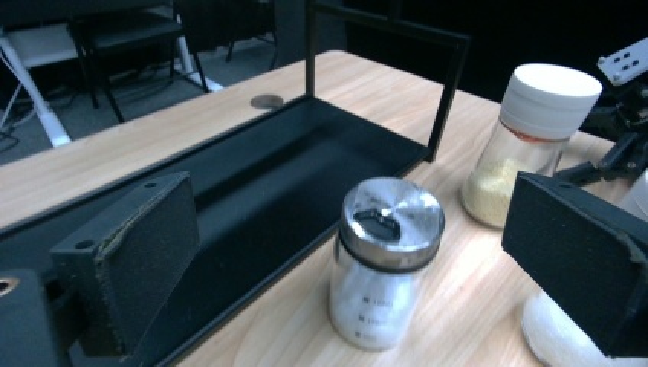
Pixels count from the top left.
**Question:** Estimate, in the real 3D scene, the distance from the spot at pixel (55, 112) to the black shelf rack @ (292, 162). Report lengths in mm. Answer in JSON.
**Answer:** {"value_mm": 2219}

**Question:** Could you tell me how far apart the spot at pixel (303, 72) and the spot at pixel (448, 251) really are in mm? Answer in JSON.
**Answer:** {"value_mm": 378}

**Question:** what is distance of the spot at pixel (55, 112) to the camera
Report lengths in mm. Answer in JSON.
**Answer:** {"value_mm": 1893}

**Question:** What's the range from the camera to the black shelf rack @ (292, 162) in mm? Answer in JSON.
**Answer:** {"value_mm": 319}

